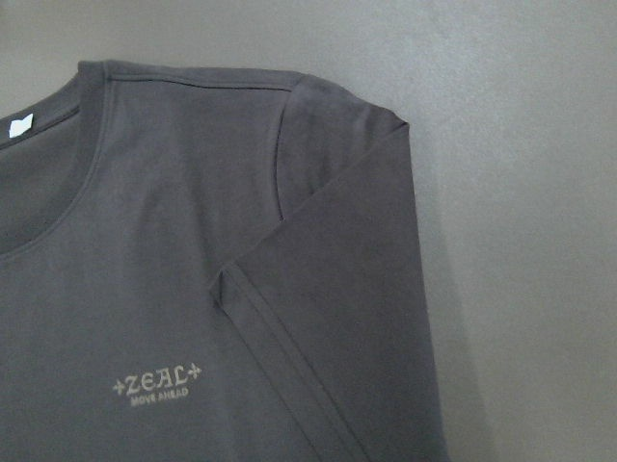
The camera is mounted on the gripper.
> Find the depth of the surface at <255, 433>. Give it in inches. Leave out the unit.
9.0
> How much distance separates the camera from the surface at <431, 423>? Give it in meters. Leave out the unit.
0.210
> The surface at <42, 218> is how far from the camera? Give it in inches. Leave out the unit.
11.2
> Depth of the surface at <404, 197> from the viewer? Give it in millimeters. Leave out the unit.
231
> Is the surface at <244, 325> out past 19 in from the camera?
No.
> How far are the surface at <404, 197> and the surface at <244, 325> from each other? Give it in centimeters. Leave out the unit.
10.9
